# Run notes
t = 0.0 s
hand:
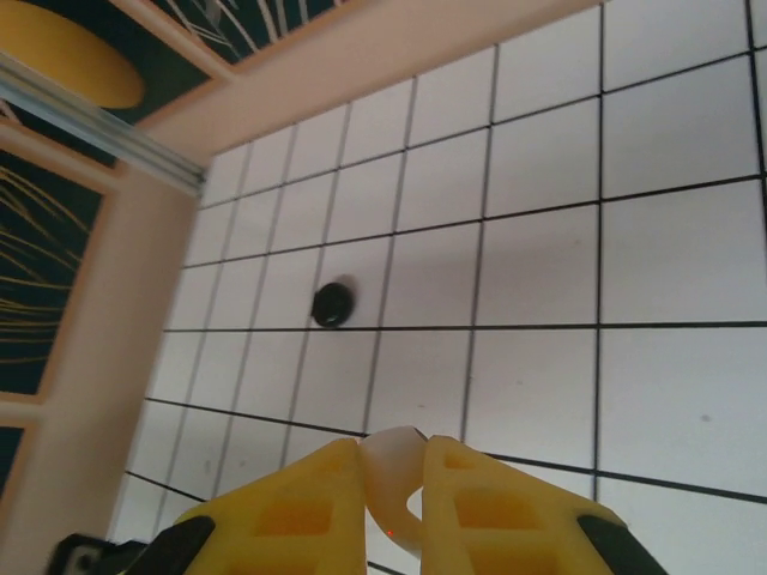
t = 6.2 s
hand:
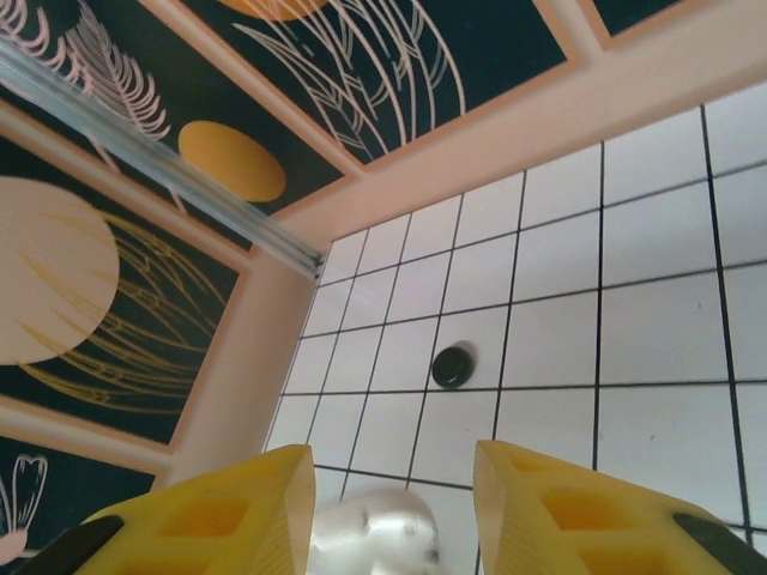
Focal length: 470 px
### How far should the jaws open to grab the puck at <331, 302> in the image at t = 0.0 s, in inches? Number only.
2.0

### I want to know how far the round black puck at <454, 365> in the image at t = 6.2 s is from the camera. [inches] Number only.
20.7

